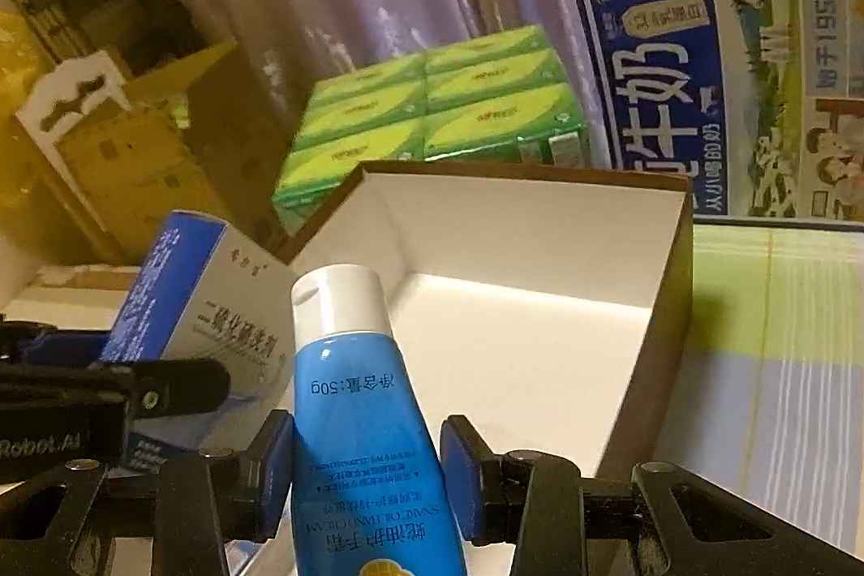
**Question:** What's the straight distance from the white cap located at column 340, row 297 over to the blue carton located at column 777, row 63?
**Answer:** Roughly 35.6 centimetres in a straight line.

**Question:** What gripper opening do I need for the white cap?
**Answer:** About 2.4 centimetres, judging by the image.

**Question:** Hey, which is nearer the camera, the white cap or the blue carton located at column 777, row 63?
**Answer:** That would be the white cap.

